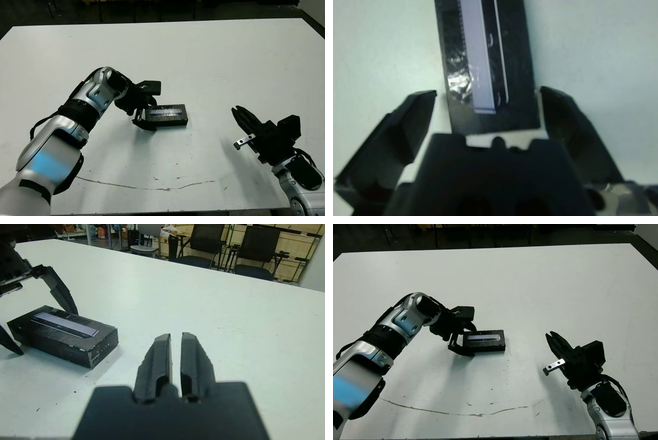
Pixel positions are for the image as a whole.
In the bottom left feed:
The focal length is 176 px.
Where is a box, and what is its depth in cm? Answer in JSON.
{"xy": [62, 335], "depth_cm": 20.7}
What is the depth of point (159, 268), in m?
0.596
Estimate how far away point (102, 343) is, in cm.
21.5
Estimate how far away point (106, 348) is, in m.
0.223
